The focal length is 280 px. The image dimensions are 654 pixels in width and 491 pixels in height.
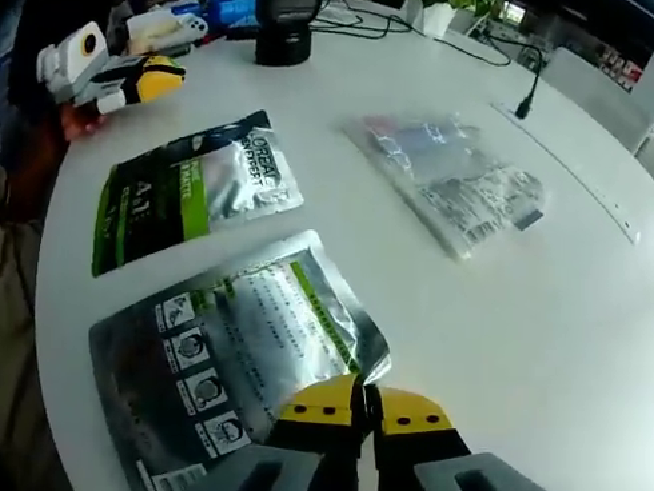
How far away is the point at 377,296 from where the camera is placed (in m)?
0.147

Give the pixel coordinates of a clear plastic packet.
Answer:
[454, 183]

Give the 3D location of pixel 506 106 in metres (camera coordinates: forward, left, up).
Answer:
(0.345, -0.277, 0.229)

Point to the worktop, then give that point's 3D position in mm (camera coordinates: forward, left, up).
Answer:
[574,316], at (140, -174, -53)

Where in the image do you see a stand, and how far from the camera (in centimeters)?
[284,20], 28.2 centimeters

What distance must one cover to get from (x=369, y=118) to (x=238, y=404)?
256 mm

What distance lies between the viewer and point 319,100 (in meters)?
0.271

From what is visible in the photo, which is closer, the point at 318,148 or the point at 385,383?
the point at 385,383

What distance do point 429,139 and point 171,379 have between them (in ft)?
0.848

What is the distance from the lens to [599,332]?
130 mm

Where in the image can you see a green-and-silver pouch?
(194, 194)

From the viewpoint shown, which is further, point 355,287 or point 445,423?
point 355,287

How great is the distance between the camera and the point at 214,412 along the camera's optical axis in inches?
4.15

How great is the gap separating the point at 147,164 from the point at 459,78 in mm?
473

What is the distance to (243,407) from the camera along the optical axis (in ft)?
0.356

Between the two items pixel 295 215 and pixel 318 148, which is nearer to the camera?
pixel 295 215

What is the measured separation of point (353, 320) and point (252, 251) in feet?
0.223

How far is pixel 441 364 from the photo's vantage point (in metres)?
0.125

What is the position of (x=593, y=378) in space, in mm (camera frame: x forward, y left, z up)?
(111, -175, -94)

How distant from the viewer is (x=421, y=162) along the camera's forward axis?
21.0cm

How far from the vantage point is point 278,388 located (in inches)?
4.53
